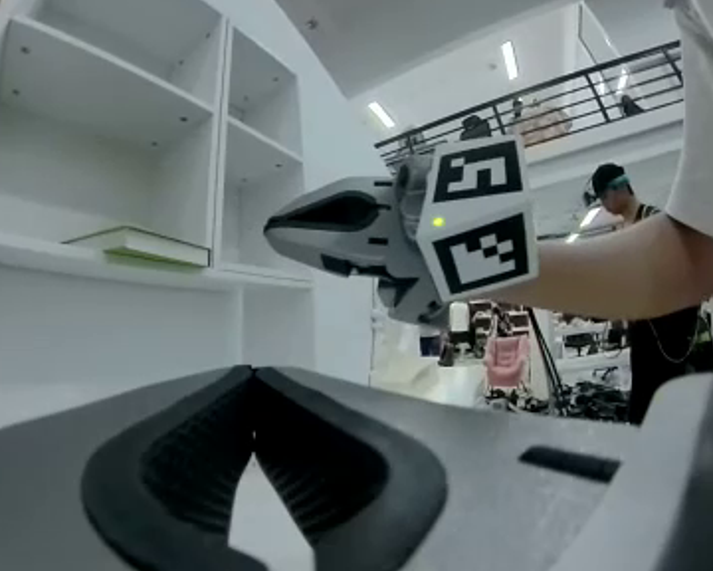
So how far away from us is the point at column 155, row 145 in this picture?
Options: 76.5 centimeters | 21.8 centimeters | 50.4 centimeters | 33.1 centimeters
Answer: 50.4 centimeters
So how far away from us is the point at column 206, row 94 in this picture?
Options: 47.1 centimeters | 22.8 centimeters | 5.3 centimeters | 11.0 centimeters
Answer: 47.1 centimeters
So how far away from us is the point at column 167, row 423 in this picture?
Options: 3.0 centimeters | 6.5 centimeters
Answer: 6.5 centimeters
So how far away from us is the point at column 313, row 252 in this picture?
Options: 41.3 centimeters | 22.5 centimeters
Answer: 22.5 centimeters
